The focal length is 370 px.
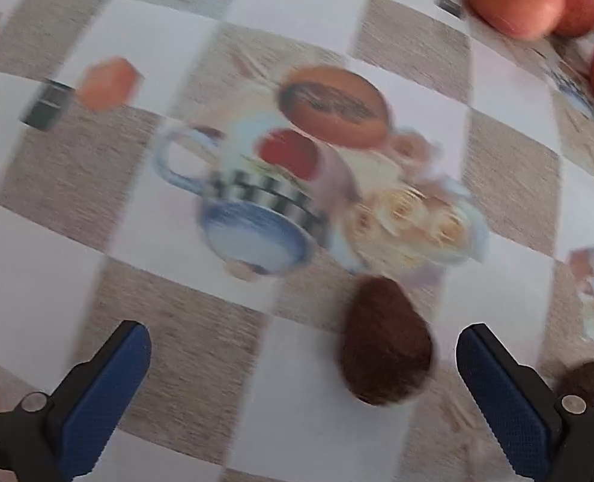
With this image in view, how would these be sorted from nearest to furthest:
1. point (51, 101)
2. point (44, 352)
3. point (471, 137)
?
point (44, 352)
point (51, 101)
point (471, 137)

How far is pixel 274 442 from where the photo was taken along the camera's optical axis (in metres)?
0.120

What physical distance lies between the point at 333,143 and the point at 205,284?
3.02 inches

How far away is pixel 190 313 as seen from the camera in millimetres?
127

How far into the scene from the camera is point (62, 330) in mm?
116

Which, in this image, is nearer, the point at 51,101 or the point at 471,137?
the point at 51,101

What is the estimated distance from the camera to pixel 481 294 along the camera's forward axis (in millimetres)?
147

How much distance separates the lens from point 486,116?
165 mm

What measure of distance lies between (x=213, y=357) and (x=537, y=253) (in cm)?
15.6

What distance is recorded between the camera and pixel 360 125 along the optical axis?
0.501 feet

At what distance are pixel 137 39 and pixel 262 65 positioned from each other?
64mm

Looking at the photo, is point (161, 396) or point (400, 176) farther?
point (400, 176)

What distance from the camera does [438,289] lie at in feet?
0.473

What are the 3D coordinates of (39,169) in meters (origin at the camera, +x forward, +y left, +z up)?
(0.126, 0.109, 0.028)

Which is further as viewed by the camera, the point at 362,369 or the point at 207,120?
the point at 207,120

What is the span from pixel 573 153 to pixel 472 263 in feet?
0.364

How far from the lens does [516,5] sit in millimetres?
163

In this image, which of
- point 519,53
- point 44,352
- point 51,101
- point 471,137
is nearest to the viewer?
point 44,352

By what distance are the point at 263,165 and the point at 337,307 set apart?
61 millimetres

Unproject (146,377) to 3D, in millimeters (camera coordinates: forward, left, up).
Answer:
(118, 53, -49)

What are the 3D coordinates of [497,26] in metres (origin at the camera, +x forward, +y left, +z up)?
(0.189, -0.134, 0.140)

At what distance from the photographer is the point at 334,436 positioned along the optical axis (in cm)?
12.4

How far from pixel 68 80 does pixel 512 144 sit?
223 millimetres
